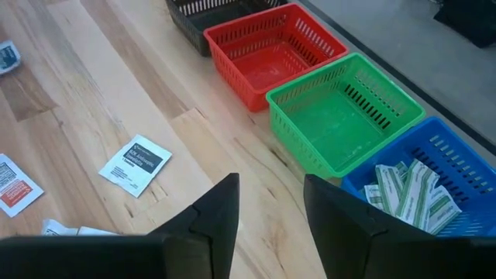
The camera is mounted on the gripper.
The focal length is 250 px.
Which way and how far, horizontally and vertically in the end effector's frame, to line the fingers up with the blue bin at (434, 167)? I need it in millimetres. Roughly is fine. 210 mm to the right, 79 mm down
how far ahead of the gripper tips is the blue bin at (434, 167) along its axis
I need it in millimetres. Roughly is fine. 172 mm
